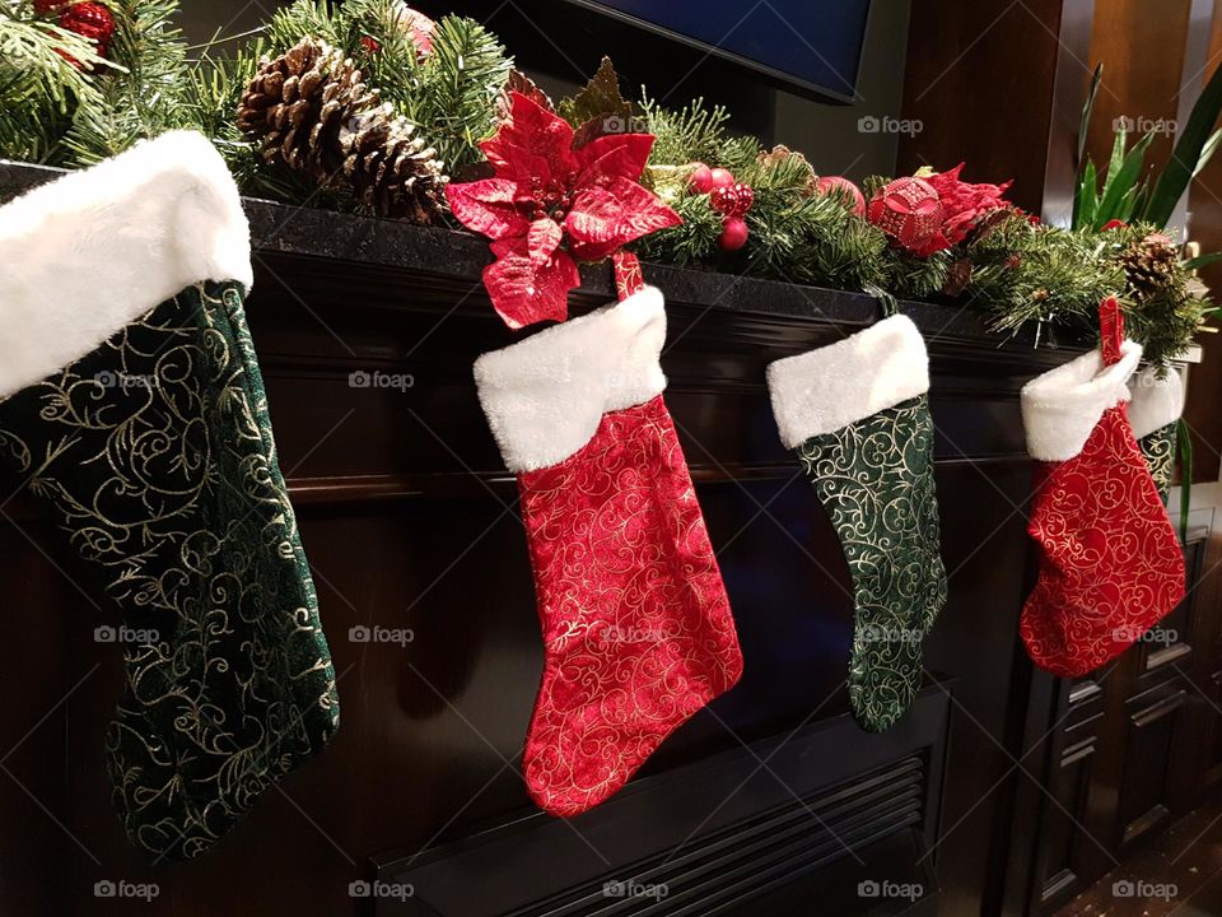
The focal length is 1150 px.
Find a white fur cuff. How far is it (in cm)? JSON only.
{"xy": [572, 381], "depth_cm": 104.0}
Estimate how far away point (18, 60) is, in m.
0.772
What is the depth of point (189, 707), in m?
0.858
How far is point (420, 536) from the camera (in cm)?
108.9
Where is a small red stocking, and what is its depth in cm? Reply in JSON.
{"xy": [609, 548], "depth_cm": 110.1}
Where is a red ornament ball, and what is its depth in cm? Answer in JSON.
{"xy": [906, 212], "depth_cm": 129.1}
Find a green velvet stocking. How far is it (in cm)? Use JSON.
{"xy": [884, 548], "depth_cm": 130.8}
